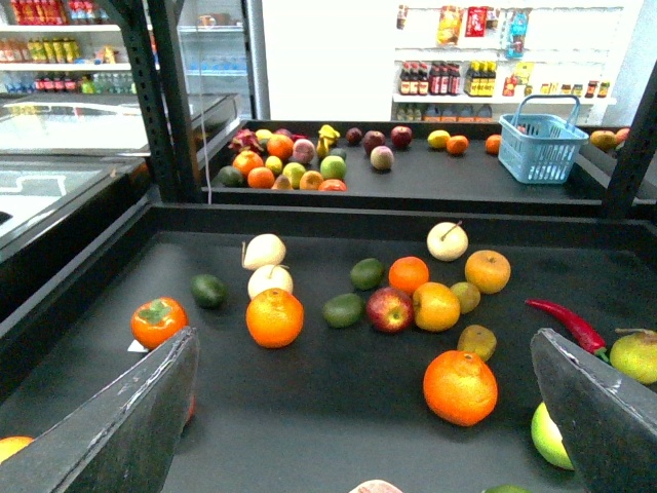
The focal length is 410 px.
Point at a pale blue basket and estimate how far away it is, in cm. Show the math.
Pixel: (539, 154)
Endpoints: (501, 139), (587, 139)
Size in pixels = 587 − 501 = 86 px
True size ≈ 25.3 cm
Distance from the camera = focal length × true size / size in pixels = 410 × 25.3 / 86 = 120.6 cm
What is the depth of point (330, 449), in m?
0.542
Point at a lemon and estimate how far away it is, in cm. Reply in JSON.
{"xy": [438, 138], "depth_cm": 152.9}
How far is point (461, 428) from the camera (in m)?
0.559
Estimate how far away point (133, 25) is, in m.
0.818
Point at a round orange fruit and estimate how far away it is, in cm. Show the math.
Pixel: (459, 385)
Endpoints: (431, 409), (487, 367)
Size in pixels = √((487 − 431)² + (409 − 367)²) = 70 px
True size ≈ 9.6 cm
Distance from the camera = focal length × true size / size in pixels = 410 × 9.6 / 70 = 56.2 cm
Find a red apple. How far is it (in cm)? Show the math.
Pixel: (388, 308)
Endpoints: (365, 310), (413, 310)
Size in pixels = 413 − 365 = 48 px
True size ≈ 8.2 cm
Distance from the camera = focal length × true size / size in pixels = 410 × 8.2 / 48 = 70.0 cm
